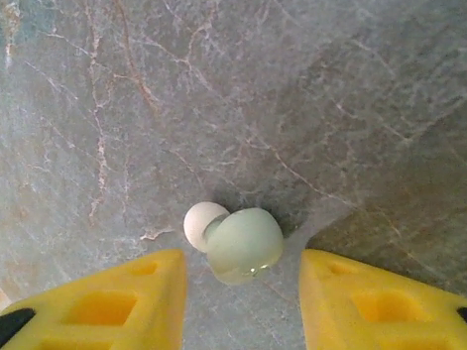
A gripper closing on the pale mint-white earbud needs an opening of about 17 millimetres.
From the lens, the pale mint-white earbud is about 83 millimetres away.
